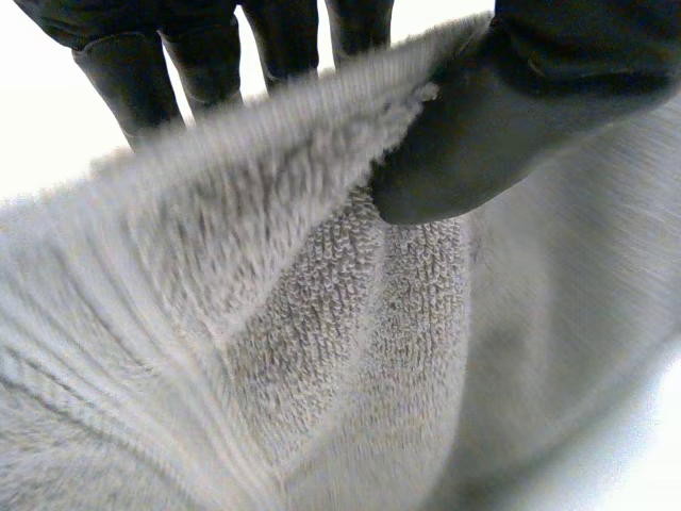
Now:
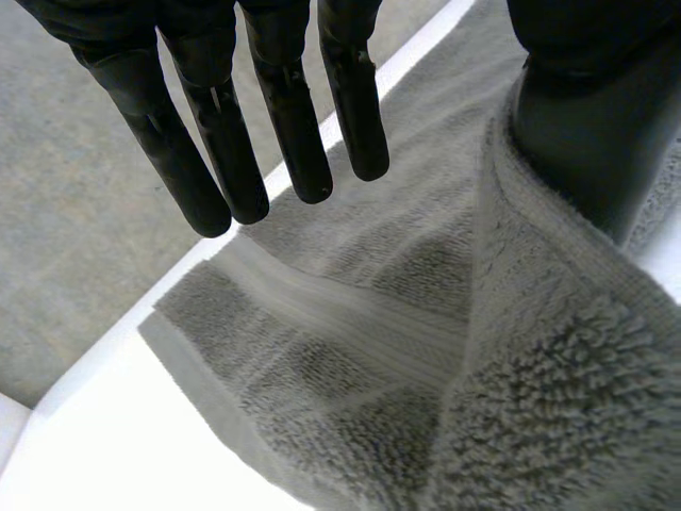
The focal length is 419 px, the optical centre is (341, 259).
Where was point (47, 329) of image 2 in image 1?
out of view
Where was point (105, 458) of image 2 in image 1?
out of view
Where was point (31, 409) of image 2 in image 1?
out of view
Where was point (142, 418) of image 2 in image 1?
out of view
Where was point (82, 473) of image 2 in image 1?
out of view
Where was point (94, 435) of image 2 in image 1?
out of view
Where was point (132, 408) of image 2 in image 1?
out of view
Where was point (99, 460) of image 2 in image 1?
out of view
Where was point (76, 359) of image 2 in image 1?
out of view
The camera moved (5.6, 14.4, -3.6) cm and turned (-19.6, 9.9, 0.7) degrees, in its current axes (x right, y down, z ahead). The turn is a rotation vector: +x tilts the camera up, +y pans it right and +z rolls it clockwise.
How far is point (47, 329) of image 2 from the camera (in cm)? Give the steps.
Same point in image 1: out of view, so can't triangulate
Depth ≈ 59.8 cm
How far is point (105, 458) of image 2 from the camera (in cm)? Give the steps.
Same point in image 1: out of view, so can't triangulate
Depth ≈ 36.2 cm
